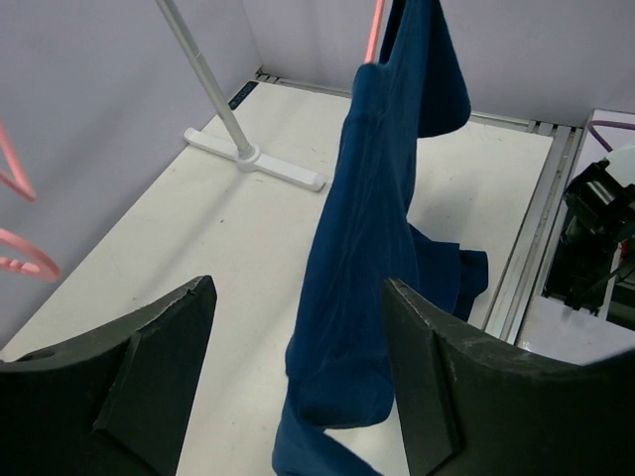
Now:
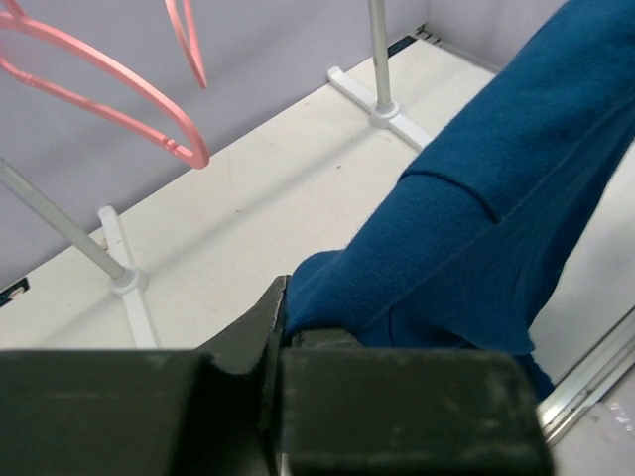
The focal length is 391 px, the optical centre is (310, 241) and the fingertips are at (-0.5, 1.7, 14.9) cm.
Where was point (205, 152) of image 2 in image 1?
[52, 263]
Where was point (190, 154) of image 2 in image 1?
[37, 269]
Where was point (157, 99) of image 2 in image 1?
out of view
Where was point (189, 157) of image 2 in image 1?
[36, 272]
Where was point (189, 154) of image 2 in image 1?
[36, 269]
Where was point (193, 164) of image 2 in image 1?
[45, 277]
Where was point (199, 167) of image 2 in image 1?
[52, 277]
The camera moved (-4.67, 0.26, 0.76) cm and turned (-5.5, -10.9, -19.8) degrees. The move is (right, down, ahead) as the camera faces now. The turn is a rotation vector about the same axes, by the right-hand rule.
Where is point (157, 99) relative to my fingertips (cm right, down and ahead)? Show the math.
Same point in image 1: out of view, so can't triangulate
Depth by eye ≈ 32.0 cm
Right of the camera ≈ -12.6 cm
Down from the camera ≈ -11.8 cm
From the fingertips = (right, down, depth) − fingertips = (-12.6, -11.8, 32.0) − (-0.5, 1.7, 14.9) = (-12.1, -13.5, 17.1) cm
Between the fingers? no
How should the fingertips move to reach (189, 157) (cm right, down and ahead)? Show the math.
Same point in image 1: (36, 272)
Lens distortion: small
With the camera's turn undone = (36, 272) rotated by (5.5, 10.9, 19.8) degrees = (143, 160)
Shift in x = 143 − 189 = -46 px
Pixels from centre = 143 − 310 = -167 px
Depth = (focal length × move right − pixels from centre × move ahead) / shift = (391 × (-4.67) − (-167) × 0.76) / (-46) = (-1825.97 − (-126.92)) / (-46) = -1699.05 / (-46) = 36.9 cm
Right of the camera ≈ -11.5 cm
Down from the camera ≈ -8.1 cm
From the fingertips = (right, down, depth) − fingertips = (-11.5, -8.1, 36.9) − (-0.5, 1.7, 14.9) = (-11.0, -9.8, 22.0) cm
Between the fingers? no
